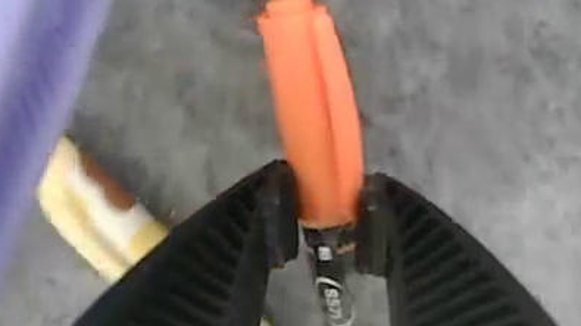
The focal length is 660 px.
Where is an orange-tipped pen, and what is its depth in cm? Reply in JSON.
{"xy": [311, 84], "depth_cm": 11.7}
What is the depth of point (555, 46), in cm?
12.3
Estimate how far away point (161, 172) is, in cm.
13.4
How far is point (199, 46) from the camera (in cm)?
12.3
